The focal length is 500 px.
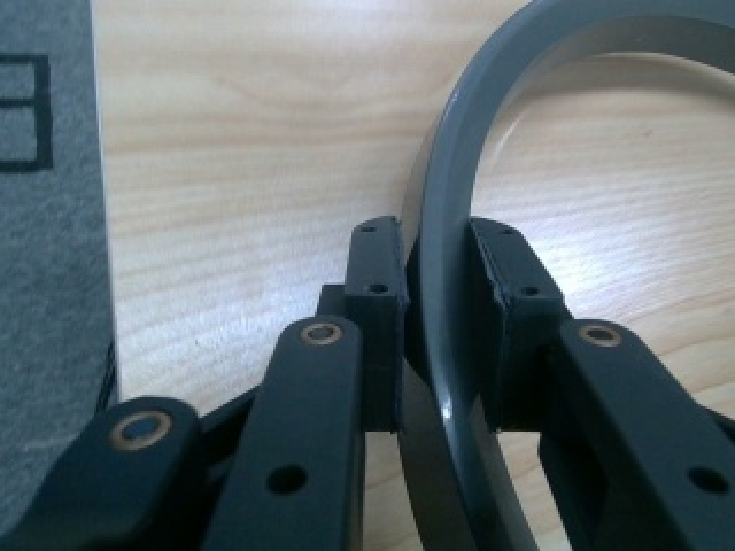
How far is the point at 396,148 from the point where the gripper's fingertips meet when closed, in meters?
0.06

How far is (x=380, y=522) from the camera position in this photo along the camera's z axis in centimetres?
12.0

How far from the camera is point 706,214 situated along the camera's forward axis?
0.17 metres

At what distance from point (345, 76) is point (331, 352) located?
116mm

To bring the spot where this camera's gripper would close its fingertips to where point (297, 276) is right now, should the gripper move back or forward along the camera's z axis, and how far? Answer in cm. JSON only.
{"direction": "forward", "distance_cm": 3.0}

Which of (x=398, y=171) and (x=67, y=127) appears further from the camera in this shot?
(x=67, y=127)

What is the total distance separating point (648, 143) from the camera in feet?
0.58

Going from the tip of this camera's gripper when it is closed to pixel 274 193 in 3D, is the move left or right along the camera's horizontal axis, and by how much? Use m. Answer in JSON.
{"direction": "left", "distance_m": 0.039}

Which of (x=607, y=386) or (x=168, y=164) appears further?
(x=168, y=164)

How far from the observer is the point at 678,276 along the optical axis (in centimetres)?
16.0

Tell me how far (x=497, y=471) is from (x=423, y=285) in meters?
0.04

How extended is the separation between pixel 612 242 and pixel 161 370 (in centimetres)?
14.0

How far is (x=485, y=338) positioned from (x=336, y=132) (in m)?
0.09

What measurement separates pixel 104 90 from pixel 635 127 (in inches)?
6.96

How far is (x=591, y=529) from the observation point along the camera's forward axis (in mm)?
65

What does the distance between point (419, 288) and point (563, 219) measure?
87 mm

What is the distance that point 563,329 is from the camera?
0.249 feet

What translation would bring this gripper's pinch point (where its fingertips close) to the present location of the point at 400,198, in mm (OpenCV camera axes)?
(-2, -19, 44)

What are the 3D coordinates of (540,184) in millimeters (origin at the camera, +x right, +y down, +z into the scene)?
(58, -30, 162)

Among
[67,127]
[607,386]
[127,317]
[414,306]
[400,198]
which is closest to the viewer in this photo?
[607,386]

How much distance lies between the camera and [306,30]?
16.5 centimetres

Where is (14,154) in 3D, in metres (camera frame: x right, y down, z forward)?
(-0.524, -0.180, 0.779)

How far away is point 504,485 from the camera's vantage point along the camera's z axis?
0.08 m

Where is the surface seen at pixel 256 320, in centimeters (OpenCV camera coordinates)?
(-2.8, 1.2, 13.1)

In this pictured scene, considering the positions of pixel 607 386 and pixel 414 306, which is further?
pixel 414 306

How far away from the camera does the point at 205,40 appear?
15.6cm

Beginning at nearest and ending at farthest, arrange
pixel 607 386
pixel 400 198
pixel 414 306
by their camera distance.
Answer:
pixel 607 386 → pixel 414 306 → pixel 400 198
